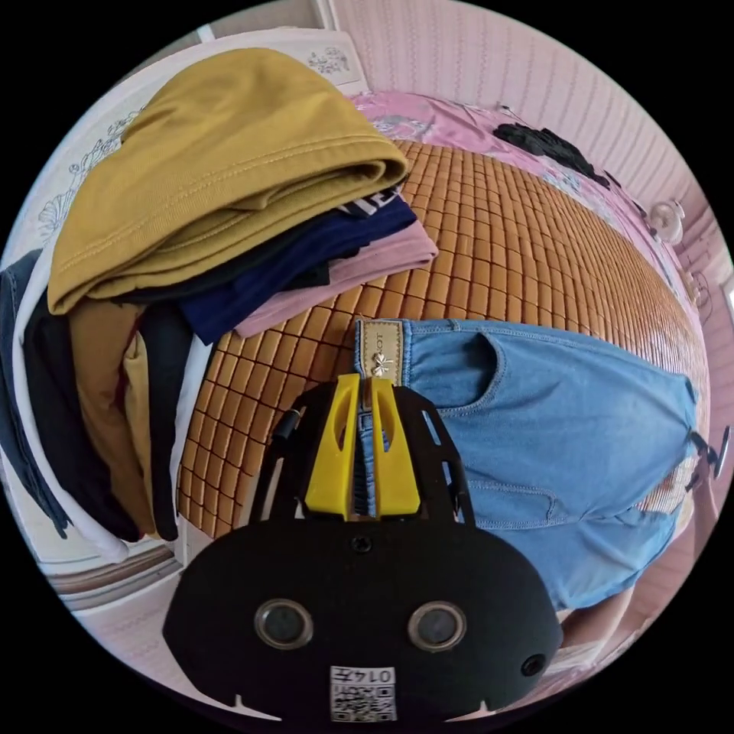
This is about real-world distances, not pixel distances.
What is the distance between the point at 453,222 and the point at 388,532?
401 mm

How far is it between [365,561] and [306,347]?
0.238 m

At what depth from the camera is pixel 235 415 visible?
0.800 ft

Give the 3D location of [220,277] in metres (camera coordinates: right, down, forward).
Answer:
(-0.122, -0.079, 0.141)

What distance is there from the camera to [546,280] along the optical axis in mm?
255

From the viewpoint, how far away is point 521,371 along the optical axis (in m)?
0.212

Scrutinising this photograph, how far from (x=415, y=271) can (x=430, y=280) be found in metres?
0.024

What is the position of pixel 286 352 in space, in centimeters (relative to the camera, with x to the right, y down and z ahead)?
(-10.3, -2.8, 25.5)

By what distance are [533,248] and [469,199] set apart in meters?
0.152

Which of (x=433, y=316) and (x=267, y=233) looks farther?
(x=433, y=316)

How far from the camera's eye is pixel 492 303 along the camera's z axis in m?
0.252

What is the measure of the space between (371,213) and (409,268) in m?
0.119

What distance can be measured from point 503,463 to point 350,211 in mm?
287

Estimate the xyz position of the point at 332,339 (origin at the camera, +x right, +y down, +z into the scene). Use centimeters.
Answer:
(-4.5, -4.2, 25.3)

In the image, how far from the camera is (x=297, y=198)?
0.120 m

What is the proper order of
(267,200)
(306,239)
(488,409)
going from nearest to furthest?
(267,200) < (306,239) < (488,409)

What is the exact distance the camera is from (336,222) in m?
0.155

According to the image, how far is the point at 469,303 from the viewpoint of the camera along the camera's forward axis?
0.834ft

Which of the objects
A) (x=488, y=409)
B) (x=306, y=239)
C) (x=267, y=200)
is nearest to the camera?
(x=267, y=200)

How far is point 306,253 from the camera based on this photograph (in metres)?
0.159

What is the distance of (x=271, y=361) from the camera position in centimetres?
25.5

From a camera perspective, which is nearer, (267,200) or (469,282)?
(267,200)

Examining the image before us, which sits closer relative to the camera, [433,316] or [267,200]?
[267,200]
